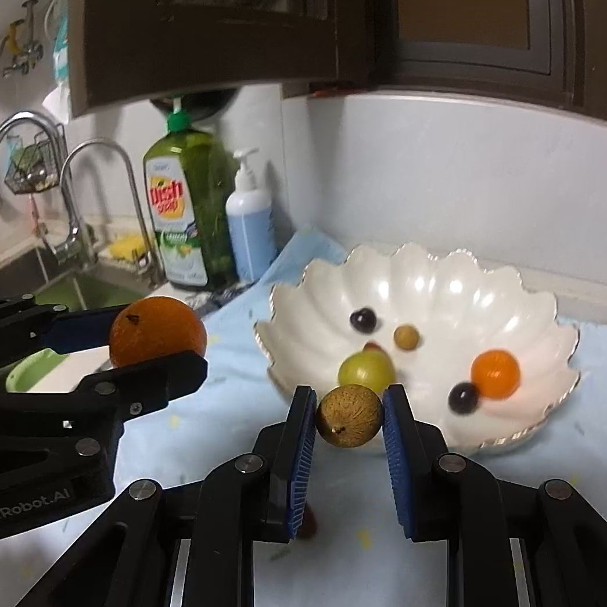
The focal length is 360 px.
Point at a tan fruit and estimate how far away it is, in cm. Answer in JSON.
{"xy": [405, 336], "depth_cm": 34.6}
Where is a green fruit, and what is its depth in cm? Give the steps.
Pixel: (366, 369)
Edges: (342, 363), (395, 377)
Size in the image = √((395 - 342)² + (377 - 363)²) = 55 px
True size ≈ 4.3 cm
Depth = focal length · true size / size in the image = 360 · 4.3 / 55 = 28.1 cm
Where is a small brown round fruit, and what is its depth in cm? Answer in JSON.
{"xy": [349, 415], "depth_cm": 10.9}
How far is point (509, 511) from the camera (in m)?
0.064
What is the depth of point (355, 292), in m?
0.406
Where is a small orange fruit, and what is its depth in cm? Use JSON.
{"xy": [496, 372], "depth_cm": 27.8}
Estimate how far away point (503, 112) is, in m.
0.317
